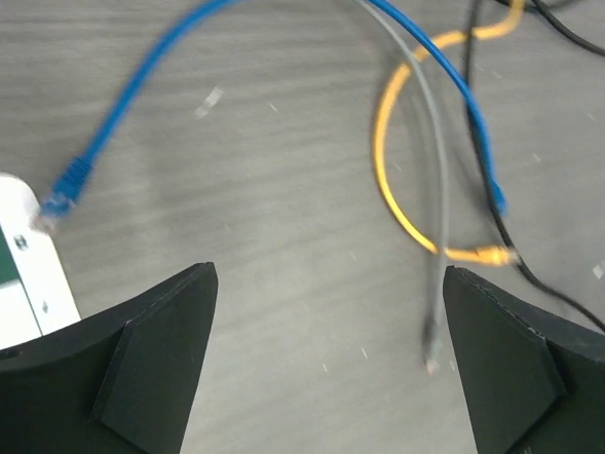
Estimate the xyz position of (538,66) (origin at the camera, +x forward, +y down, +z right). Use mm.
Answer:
(401, -153, 225)

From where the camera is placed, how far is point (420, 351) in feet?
1.203

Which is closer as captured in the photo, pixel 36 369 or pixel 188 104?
pixel 36 369

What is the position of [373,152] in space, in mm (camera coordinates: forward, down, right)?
(332, -56, 54)

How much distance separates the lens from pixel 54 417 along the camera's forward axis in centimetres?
6.8

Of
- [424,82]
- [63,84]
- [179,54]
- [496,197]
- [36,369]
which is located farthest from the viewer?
[496,197]

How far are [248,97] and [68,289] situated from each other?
156 mm

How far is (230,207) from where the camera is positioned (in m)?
0.292

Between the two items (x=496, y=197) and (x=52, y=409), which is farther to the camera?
(x=496, y=197)

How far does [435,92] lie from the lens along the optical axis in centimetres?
35.3

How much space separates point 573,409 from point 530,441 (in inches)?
0.78

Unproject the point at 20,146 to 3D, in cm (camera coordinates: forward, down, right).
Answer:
(24.4, -4.3, -14.8)

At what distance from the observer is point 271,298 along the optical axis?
0.309 m

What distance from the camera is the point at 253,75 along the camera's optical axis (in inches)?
11.48

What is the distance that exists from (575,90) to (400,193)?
24.4cm

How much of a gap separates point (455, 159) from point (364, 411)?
0.718 feet

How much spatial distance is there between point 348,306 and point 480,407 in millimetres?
224

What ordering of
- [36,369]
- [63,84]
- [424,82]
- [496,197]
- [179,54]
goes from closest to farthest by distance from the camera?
[36,369] < [63,84] < [179,54] < [424,82] < [496,197]

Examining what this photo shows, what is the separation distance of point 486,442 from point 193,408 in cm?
22.7

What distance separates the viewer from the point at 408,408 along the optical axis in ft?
1.199

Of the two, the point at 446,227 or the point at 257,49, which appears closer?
the point at 257,49

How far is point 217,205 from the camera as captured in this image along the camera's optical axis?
0.289 m

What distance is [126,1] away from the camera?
0.848 ft
